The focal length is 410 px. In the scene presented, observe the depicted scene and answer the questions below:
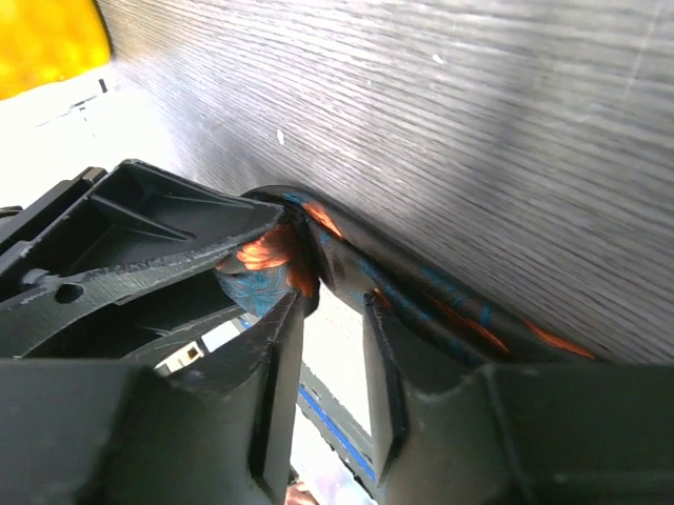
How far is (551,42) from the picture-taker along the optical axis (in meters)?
0.064

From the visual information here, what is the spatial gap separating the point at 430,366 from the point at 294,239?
3.43 inches

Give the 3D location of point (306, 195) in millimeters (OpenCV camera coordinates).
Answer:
(-12, -21, 154)

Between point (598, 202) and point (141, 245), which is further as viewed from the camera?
point (141, 245)

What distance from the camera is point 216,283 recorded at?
7.26 inches

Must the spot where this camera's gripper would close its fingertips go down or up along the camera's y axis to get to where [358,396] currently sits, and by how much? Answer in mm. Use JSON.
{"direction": "down", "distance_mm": 64}

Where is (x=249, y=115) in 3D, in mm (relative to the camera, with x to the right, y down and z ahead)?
(-36, -55, 166)

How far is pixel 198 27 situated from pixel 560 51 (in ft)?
0.480

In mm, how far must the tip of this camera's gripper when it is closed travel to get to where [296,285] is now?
16

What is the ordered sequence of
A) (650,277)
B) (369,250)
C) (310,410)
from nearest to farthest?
1. (650,277)
2. (369,250)
3. (310,410)

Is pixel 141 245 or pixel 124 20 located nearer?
pixel 141 245

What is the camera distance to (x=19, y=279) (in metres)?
0.146

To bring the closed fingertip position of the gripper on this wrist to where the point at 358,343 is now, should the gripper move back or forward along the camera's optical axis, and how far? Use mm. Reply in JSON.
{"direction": "forward", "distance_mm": 44}

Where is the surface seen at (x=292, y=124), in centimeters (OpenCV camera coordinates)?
(-1.6, -4.4, 14.2)

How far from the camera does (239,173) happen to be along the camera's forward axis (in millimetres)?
209

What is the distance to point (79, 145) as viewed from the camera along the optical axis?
675mm

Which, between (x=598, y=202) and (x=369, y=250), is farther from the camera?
(x=369, y=250)

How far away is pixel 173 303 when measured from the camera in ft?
0.599

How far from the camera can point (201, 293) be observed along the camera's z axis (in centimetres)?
18.3

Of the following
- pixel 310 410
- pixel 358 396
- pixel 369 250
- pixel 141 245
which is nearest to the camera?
pixel 369 250

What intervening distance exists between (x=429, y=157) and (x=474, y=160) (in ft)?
0.043

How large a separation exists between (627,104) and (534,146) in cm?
1.7

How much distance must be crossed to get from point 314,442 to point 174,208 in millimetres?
312

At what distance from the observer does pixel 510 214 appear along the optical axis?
0.285 ft

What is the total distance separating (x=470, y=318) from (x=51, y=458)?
3.77 inches

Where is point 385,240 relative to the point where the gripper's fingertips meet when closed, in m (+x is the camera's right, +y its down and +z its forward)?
(0.018, -0.022, -0.020)

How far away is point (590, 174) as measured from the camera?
0.228ft
